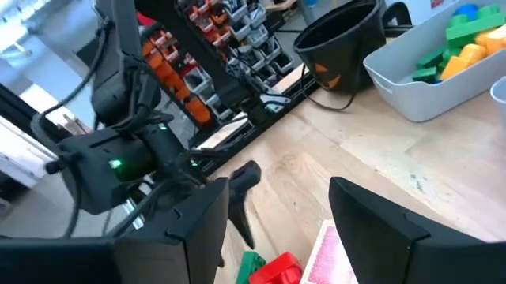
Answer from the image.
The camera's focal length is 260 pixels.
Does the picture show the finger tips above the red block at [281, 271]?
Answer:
yes
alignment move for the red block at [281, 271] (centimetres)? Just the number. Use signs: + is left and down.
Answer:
-2.4, +20.4
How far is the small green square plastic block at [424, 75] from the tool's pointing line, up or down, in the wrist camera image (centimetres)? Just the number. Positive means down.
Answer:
-1.6
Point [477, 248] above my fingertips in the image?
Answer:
no
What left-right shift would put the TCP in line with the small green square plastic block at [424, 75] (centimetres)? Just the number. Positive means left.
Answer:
-26.3
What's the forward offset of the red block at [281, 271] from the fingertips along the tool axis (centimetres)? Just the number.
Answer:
14.4
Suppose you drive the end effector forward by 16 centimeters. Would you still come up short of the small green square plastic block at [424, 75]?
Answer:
yes
